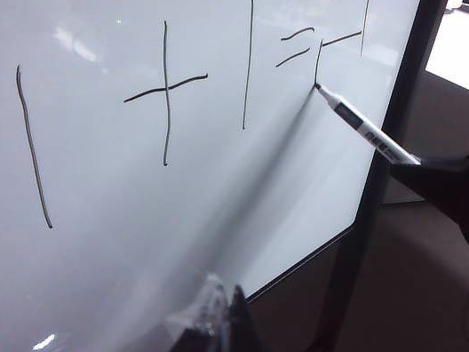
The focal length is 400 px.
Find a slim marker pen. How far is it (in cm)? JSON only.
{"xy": [364, 128], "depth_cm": 37.7}
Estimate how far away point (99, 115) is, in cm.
24.6
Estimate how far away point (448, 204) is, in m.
0.325
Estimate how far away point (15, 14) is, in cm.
19.0
